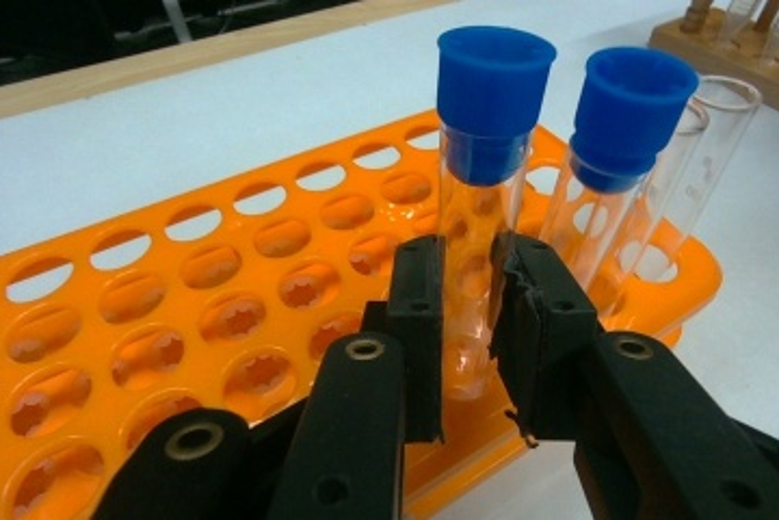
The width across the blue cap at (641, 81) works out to 1.2 cm.
